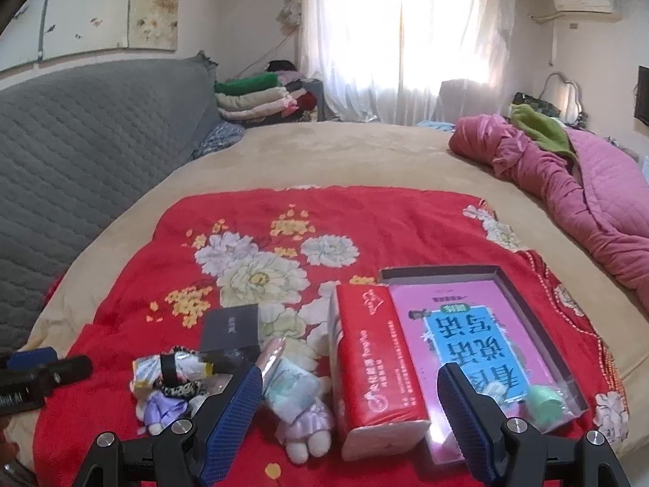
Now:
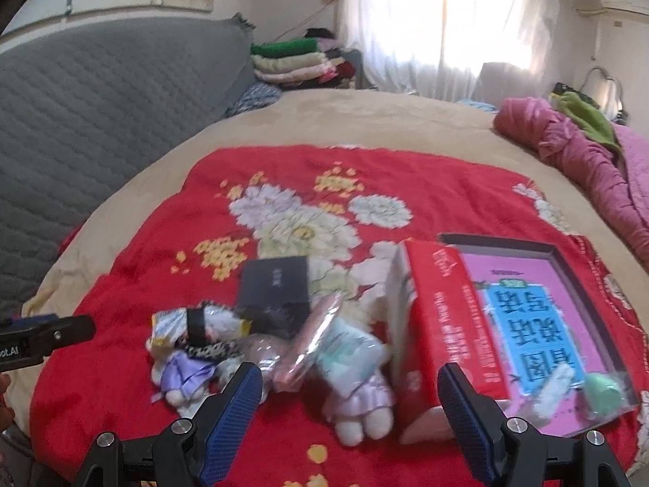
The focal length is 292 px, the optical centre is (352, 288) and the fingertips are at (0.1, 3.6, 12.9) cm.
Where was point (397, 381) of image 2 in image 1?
[335, 407]
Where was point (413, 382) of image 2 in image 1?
[340, 409]
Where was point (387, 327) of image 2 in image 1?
[329, 361]
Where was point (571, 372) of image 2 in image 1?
[503, 388]
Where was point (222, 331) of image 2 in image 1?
[190, 373]
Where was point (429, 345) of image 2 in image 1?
[353, 377]
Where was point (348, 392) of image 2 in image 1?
[291, 419]
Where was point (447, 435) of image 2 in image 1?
[388, 451]
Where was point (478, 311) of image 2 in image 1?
[401, 343]
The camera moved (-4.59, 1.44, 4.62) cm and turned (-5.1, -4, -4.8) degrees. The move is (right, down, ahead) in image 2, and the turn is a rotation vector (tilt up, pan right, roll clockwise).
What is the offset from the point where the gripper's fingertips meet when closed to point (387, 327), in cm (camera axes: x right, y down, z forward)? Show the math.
In image 1: (329, 361)
Lens distortion: small
Corrected for the turn = (329, 361) rotated by (5.1, 4, 4.8) degrees = (345, 332)
Shift in x = 345 - 387 = -42 px
Pixels from centre = 345 - 352 = -7 px
Depth = (focal length · move right - pixels from centre · move ahead) / shift = (292 · (-4.59) - (-7) · 4.62) / (-42) = (-1340.28 - (-32.34)) / (-42) = -1307.94 / (-42) = 31.1 cm
Right of the camera = (x - centre x) · depth / focal length = (387 - 352) · 31.1 / 292 = 3.7 cm
Down from the camera = (y - centre y) · depth / focal length = (327 - 288) · 31.1 / 292 = 4.2 cm
Offset = (right, down, depth) - fingertips = (3.7, 4.2, 31.1) - (0.1, 3.6, 12.9) = (3.6, 0.6, 18.2) cm
Would the fingertips close on that exact spot? no
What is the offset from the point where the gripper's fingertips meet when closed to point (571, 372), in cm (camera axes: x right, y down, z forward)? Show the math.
In image 1: (503, 388)
Lens distortion: too large to triangulate
Depth ≈ 21.6 cm
Right of the camera ≈ 21.3 cm
Down from the camera ≈ 8.1 cm
Offset = (right, down, depth) - fingertips = (21.3, 8.1, 21.6) - (0.1, 3.6, 12.9) = (21.2, 4.5, 8.7) cm
Would the fingertips close on that exact spot? no
